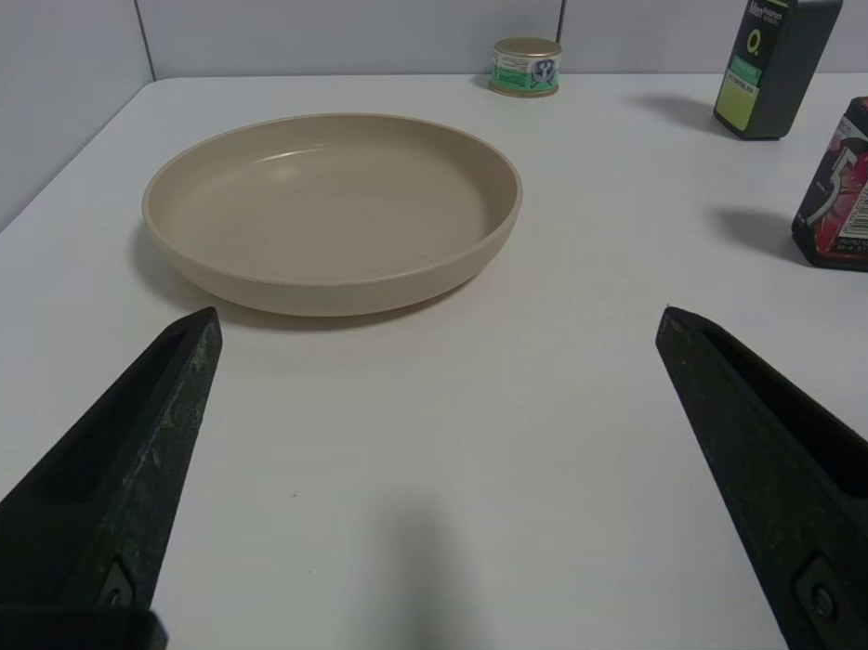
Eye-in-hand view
In reality, the small green-labelled can located at (524, 77) is 59 mm wide.
